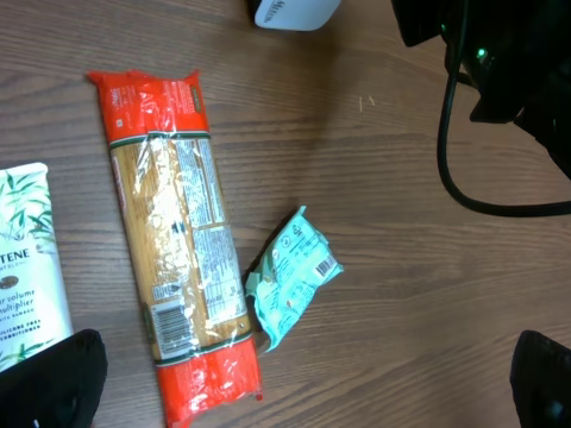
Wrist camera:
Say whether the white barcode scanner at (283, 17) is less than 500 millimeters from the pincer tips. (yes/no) yes
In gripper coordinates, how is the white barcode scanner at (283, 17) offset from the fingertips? 19 millimeters to the left, 81 millimeters up, 381 millimeters forward
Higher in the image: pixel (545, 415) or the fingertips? the fingertips
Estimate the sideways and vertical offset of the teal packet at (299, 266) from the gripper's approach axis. 3 millimeters to the left, 138 millimeters down
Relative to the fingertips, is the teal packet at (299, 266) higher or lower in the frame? higher
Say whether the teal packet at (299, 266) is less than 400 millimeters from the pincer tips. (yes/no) yes
